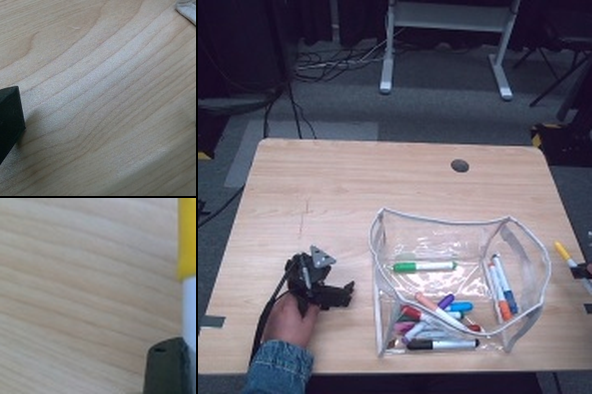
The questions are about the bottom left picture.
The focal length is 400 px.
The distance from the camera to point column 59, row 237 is 17 centimetres.
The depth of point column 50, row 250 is 17 centimetres.
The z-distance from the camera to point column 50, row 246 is 17 centimetres.
